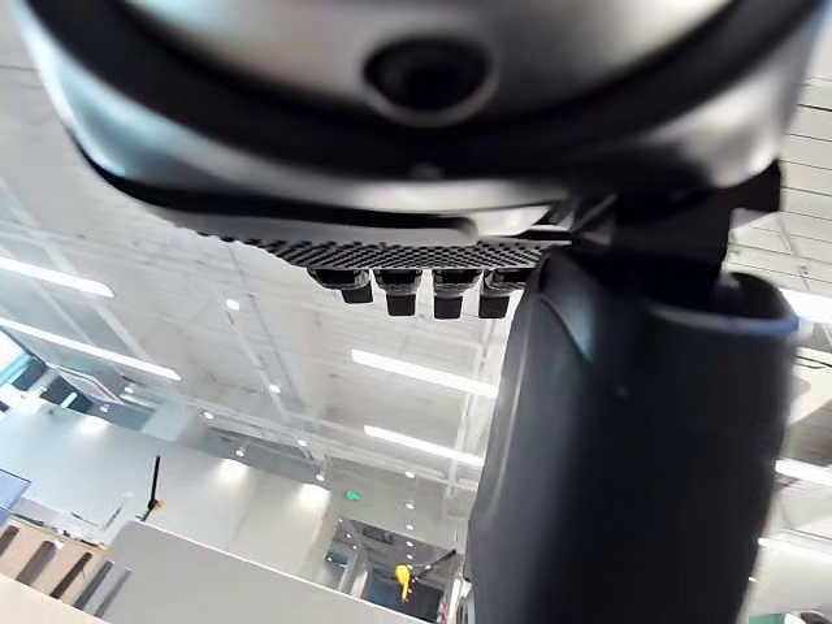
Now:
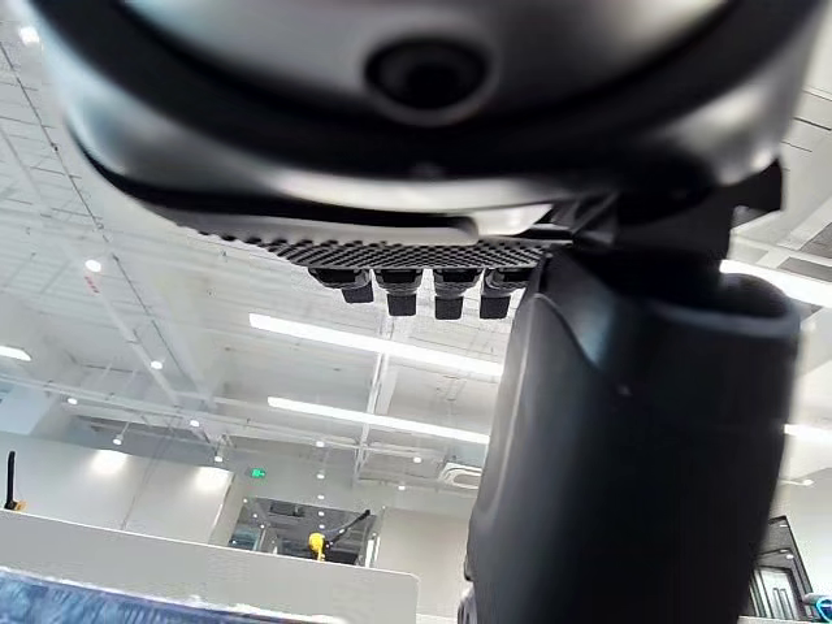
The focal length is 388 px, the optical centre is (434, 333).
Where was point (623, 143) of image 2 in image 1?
on the gripper
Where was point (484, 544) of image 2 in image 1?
on the gripper
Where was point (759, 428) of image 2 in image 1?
on the gripper
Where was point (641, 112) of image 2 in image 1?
on the gripper
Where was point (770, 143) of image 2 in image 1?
on the gripper
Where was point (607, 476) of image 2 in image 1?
on the gripper
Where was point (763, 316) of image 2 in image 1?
on the gripper
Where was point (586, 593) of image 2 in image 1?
on the gripper
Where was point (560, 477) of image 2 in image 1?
on the gripper
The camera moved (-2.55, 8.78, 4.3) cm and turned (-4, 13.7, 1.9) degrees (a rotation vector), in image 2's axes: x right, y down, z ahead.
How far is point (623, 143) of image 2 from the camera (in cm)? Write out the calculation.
Match in image 1: it moves with the camera, so can't triangulate
Depth ≈ 4.4 cm
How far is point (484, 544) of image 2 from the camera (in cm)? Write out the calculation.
Match in image 1: it moves with the camera, so can't triangulate
Depth ≈ 6.2 cm
